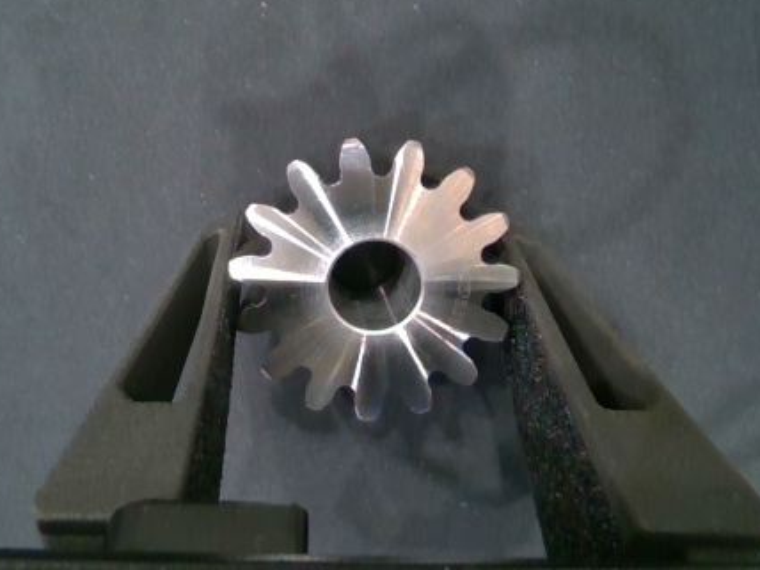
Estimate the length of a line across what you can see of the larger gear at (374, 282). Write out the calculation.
Physical size ≈ 4.9 cm
Opposite edges: (346, 141), (398, 395)
Size in pixels = √((398 − 346)² + (395 − 141)²) = 259 px
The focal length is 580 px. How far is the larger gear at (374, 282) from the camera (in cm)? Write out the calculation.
Depth = focal length × physical size ÷ size in pixels = 580 × 4.9 ÷ 259 = 11.0 cm
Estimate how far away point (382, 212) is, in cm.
10.5
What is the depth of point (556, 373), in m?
0.08
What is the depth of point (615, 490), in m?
0.07
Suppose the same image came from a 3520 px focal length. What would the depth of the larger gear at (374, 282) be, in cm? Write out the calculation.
Depth = focal length × physical size ÷ size in pixels = 3520 × 4.9 ÷ 259 = 66.6 cm
